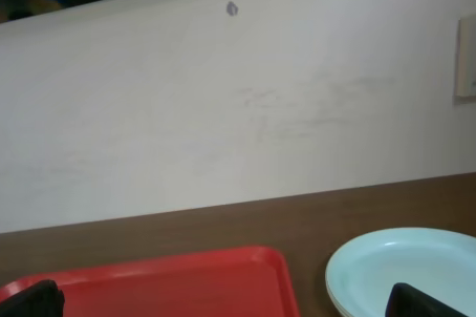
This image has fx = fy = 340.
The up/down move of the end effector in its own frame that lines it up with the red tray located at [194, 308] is 24 cm down.
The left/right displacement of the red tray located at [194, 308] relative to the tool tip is 3 cm to the left.
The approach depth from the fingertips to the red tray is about 22 cm.
